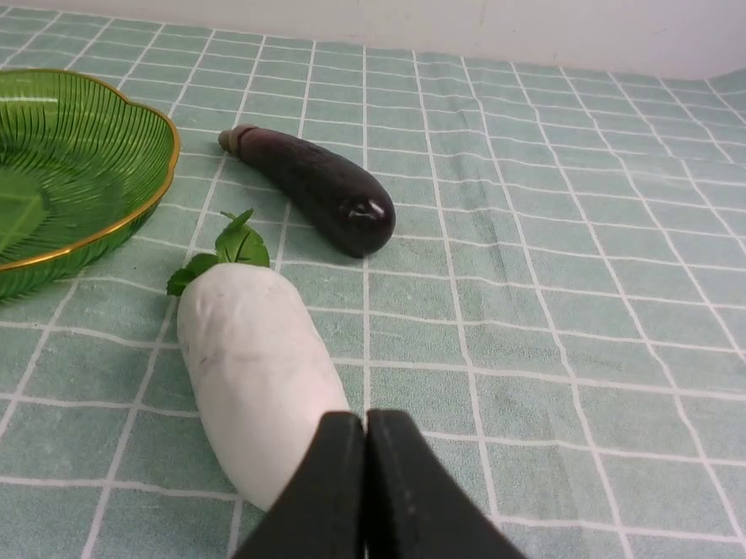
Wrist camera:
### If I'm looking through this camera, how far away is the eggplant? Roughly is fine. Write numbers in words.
Four hundred sixteen millimetres.

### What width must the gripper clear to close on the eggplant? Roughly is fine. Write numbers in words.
Thirty-eight millimetres.

